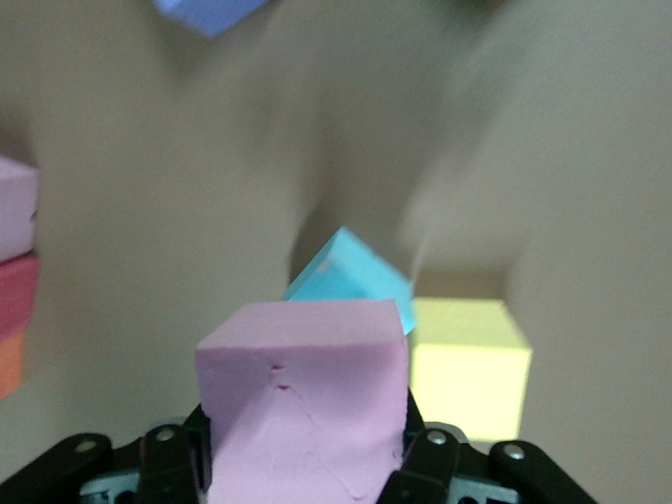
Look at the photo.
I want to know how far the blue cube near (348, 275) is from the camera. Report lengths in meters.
0.216

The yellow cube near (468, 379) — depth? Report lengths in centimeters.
22.2

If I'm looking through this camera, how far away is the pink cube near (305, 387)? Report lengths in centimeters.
11.6

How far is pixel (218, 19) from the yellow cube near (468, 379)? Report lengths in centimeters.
24.0

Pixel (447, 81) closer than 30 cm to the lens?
yes

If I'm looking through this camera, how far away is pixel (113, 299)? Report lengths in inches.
12.0

